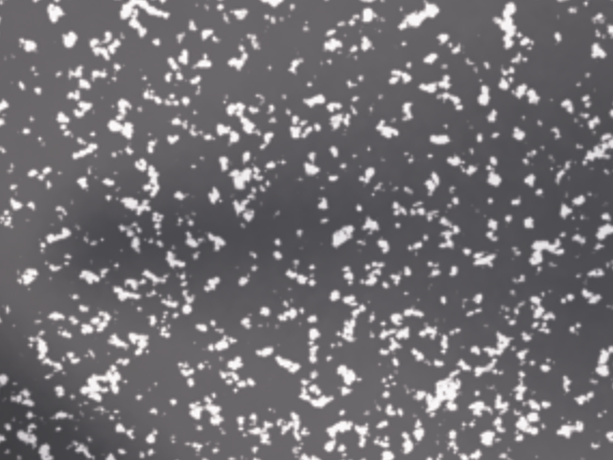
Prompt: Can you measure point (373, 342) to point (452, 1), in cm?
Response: 6.4 cm.

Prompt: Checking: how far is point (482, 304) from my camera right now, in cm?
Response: 18.5 cm.

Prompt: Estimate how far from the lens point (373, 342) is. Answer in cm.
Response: 18.8 cm.

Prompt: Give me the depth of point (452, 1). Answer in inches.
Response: 6.5 in.

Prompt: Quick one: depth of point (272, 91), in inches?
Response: 6.7 in.

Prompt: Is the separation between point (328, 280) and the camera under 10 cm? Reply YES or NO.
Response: NO.

